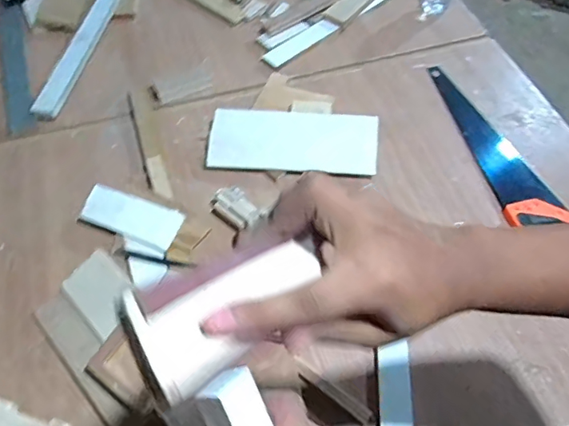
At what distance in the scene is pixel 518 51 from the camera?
230.8 cm

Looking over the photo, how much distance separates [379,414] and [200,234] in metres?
0.39

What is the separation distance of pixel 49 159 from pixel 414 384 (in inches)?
29.18

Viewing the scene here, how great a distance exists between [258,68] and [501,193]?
57.8 centimetres

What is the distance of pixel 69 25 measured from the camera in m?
1.13

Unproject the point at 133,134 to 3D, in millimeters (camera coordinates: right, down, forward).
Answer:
(-291, -154, 957)

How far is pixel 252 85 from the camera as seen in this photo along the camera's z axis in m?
1.06

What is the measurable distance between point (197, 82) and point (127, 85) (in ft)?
0.57

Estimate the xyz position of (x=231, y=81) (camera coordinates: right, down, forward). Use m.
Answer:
(-0.117, -0.293, 1.076)

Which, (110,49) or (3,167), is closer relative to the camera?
(3,167)

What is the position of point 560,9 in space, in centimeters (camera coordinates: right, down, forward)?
(140.1, -103.8, 233.4)

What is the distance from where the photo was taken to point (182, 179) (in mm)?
902

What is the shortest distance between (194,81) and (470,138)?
1.876ft

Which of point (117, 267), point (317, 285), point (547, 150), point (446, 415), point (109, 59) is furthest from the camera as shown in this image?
point (109, 59)

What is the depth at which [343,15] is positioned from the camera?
3.642ft

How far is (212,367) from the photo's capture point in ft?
0.70

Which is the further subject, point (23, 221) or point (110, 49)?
point (110, 49)

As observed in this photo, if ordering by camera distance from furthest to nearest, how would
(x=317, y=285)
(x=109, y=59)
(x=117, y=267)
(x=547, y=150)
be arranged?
1. (x=109, y=59)
2. (x=547, y=150)
3. (x=117, y=267)
4. (x=317, y=285)

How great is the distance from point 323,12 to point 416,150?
1.389 ft

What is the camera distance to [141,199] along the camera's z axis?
0.83m

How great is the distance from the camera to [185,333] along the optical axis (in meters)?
0.22

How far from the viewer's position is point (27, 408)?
679 mm

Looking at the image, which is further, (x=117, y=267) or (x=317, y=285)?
(x=117, y=267)
